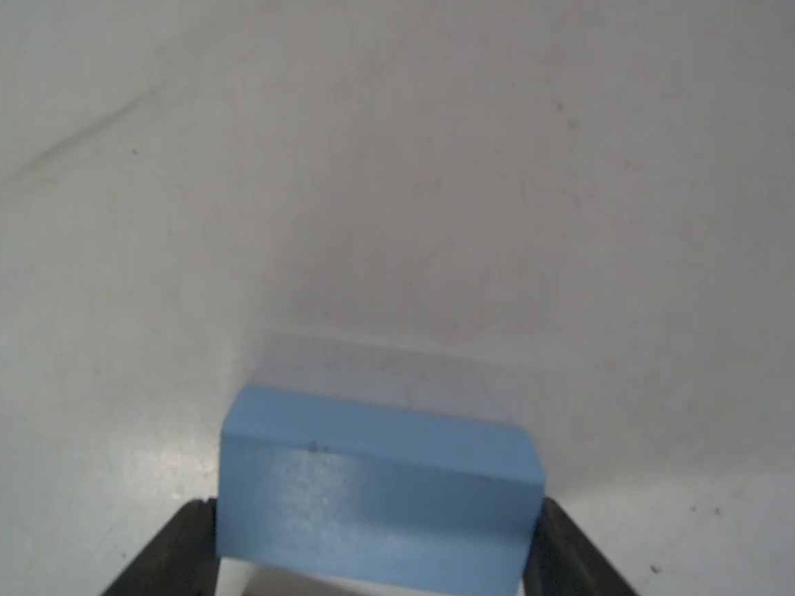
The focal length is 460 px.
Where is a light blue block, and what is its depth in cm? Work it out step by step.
Location: (365, 492)
Edges: (219, 470), (536, 519)
Span in the image = √((536 − 219)² + (519 − 470)²) = 321 px
Physical span ≈ 5.9 cm
Depth = focal length × physical span ÷ span in the image = 460 × 5.9 ÷ 321 = 8.5 cm
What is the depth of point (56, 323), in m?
0.10
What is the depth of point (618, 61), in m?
0.08
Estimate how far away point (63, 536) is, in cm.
10.9
